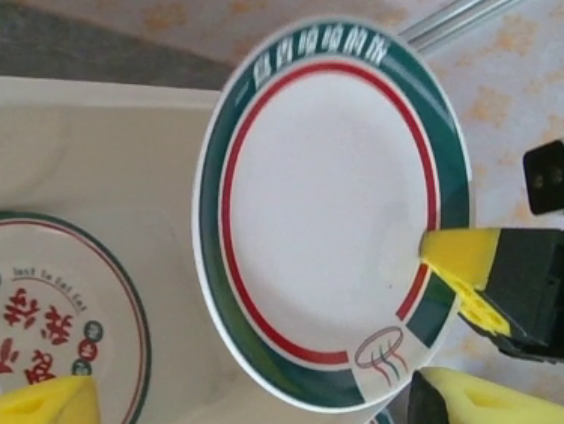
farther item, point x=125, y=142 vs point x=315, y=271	point x=125, y=142
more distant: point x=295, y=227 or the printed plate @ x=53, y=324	the printed plate @ x=53, y=324
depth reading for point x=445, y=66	80.8 cm
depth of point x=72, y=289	42.9 cm
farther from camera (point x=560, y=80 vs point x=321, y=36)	point x=560, y=80
